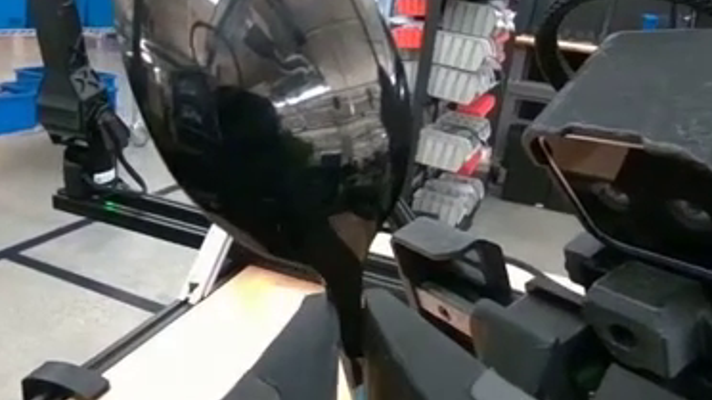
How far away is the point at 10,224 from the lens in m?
2.46

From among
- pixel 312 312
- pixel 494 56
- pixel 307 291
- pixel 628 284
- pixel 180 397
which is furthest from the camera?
pixel 494 56

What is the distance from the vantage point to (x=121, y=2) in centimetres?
9.4

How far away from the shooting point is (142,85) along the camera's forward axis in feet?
0.32

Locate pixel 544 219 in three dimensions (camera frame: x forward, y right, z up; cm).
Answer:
(351.5, 101.3, -10.6)

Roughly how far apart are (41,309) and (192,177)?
6.802 feet

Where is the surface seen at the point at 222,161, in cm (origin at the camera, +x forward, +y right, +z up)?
(9.9, -2.2, 0.6)

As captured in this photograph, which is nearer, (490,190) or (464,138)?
(464,138)

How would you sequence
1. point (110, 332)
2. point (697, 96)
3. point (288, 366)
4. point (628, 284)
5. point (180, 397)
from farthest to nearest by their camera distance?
1. point (110, 332)
2. point (180, 397)
3. point (628, 284)
4. point (697, 96)
5. point (288, 366)

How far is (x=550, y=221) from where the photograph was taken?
3.49 metres

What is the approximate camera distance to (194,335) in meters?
0.50

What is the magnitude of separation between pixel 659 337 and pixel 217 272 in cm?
49.2

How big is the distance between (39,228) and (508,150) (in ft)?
8.28

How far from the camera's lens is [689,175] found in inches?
4.82

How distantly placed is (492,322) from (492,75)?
268.9 centimetres

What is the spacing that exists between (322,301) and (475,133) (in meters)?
2.85

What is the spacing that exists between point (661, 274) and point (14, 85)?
3.49m

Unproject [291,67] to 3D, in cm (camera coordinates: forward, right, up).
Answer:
(9.9, -1.1, 2.1)

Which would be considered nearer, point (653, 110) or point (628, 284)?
point (653, 110)

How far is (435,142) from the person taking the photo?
9.021 ft

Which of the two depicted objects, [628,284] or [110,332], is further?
[110,332]

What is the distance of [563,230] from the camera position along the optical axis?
3.39m

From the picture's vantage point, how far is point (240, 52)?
0.10m
